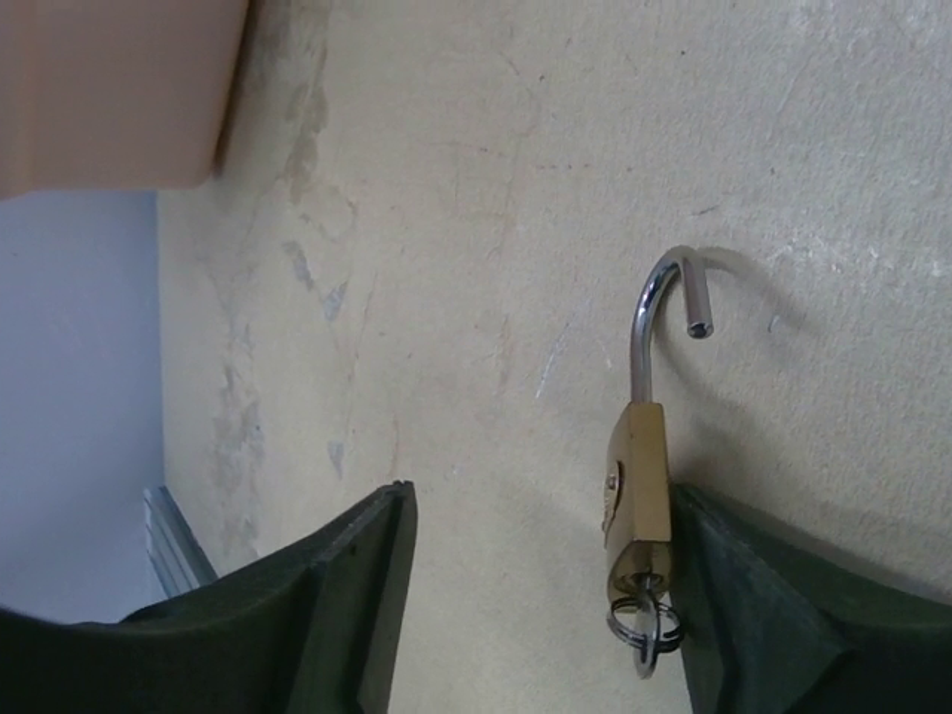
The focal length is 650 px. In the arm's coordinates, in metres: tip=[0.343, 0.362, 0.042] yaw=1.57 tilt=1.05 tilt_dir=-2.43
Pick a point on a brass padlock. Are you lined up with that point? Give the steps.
Brass padlock: at (635, 491)
Spot straight below the gripper: (622, 460)
Error right in the image ≈ 0.030 m
Error up in the image ≈ 0.005 m, after correcting for the viewing angle (in raw pixels, the point is below the landing spot)
Image right, in the arm's axes = (cos(yaw), sin(yaw)) = (cos(1.57), sin(1.57)) = (0.001, 1.000)
Image up, in the arm's axes = (-sin(yaw), cos(yaw)) = (-1.000, 0.001)
Move = error right × image right + error up × image up = 0.030 × (0.001, 1.000) + 0.005 × (-1.000, 0.001) = (-0.005, 0.030) m
Goal = tip + move = (0.343, 0.362) + (-0.005, 0.030) = (0.338, 0.392) m
Length of the move = √((-0.005)² + 0.030²) = 0.030 m
Lined up (within 0.02 m)? 0.030 ≥ 0.02, so no
